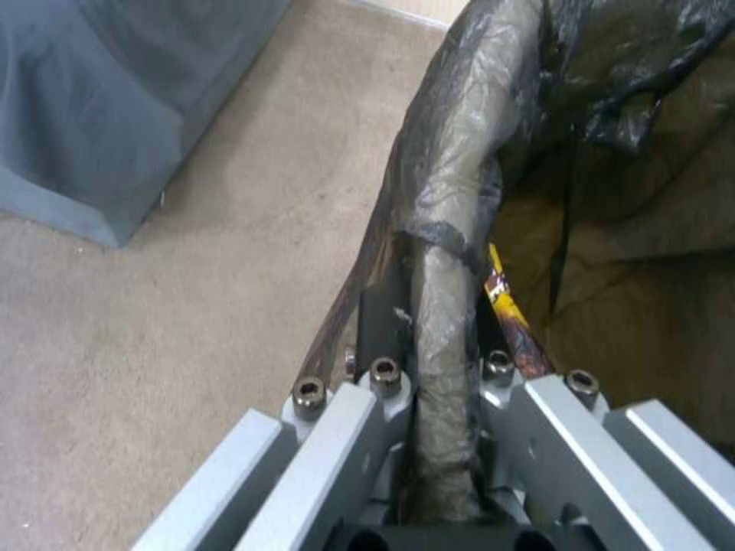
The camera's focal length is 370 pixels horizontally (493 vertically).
What's the depth to pixel (133, 500), in m? Digits only.
=> 0.424
How far are pixel (62, 110) and pixel (171, 278) from each other, in m? Digits only.
=> 0.220
Which is farther from the spot the photo was taken from, pixel (171, 278) or pixel (344, 151)?
=> pixel (344, 151)
Depth to pixel (106, 498), please. I need it in m. Digits only.
=> 0.423
What distance is pixel (174, 288) from the camera at, in m? Digits only.
=> 0.559
how far away is pixel (62, 110) from the camera in this shot
I need it in m. Digits only.
=> 0.393
Say the depth of pixel (42, 81). I need it in m. Digits only.
=> 0.372
